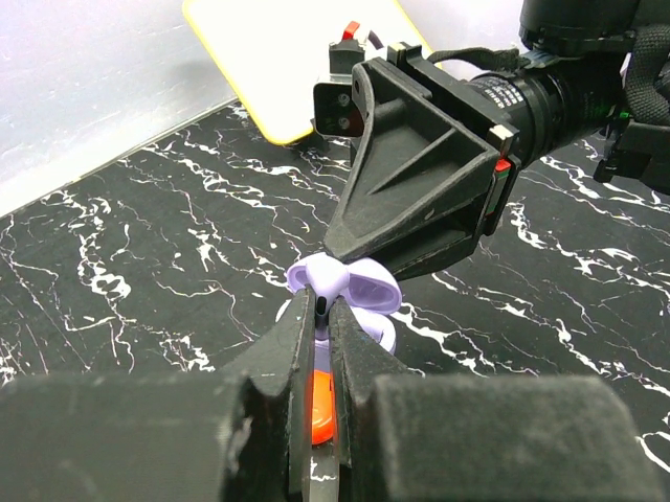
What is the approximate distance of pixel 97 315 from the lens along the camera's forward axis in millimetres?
341

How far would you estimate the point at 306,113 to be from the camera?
0.486 metres

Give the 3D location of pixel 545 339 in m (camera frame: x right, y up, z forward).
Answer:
(0.167, -0.066, 0.312)

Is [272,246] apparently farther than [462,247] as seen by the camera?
Yes

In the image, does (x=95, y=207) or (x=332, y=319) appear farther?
(x=95, y=207)

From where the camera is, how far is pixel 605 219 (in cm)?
40.3

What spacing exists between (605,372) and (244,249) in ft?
1.011

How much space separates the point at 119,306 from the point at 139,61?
0.334m

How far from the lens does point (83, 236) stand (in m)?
0.408

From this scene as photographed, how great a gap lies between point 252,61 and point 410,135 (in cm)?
35.1

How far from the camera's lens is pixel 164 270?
14.71 inches

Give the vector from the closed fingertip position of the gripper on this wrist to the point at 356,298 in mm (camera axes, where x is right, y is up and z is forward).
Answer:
(14, 1, 17)

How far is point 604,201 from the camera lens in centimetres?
42.1

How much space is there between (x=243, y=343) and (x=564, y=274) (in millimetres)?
280

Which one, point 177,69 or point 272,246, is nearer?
point 272,246

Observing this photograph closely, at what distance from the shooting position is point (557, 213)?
41.0 cm

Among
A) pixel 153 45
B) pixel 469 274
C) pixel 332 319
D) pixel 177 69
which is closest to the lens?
pixel 332 319

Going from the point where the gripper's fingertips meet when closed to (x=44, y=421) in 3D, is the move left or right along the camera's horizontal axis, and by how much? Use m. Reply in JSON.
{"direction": "left", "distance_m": 0.020}

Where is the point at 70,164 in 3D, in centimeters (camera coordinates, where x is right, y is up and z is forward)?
(-30.6, 10.6, 48.4)

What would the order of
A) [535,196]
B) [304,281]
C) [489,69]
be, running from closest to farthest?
[304,281], [489,69], [535,196]

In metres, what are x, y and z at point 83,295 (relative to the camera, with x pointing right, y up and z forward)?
(-0.214, -0.036, 0.357)

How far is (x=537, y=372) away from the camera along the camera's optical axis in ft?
0.963

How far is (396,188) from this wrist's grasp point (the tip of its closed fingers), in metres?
0.065

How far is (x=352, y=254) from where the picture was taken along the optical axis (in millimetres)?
162

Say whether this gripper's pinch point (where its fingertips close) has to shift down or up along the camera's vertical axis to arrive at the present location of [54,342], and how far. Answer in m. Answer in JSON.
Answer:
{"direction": "down", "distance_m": 0.052}

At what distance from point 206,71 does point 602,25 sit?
1.693ft

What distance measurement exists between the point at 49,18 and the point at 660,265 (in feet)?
2.085
